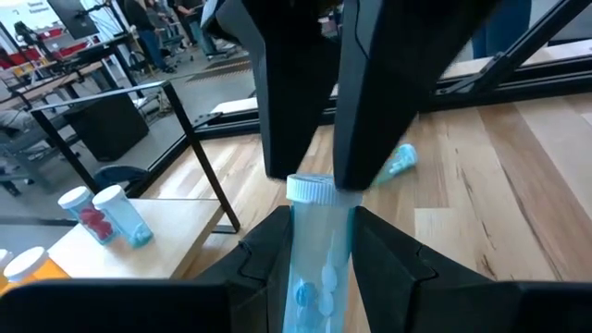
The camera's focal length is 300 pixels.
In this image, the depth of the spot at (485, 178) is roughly 30.3 cm.
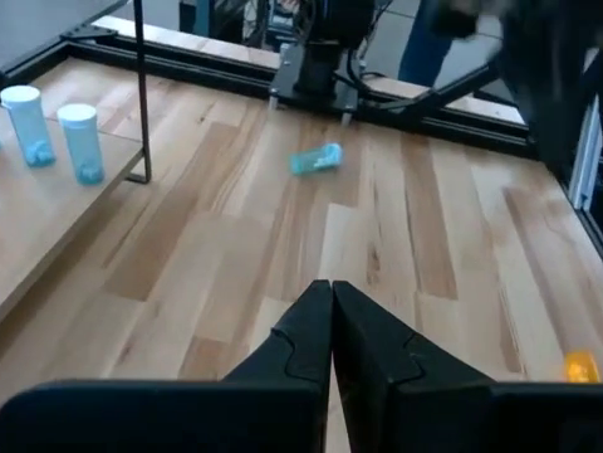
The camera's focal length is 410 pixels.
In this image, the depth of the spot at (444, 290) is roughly 38.0 cm.
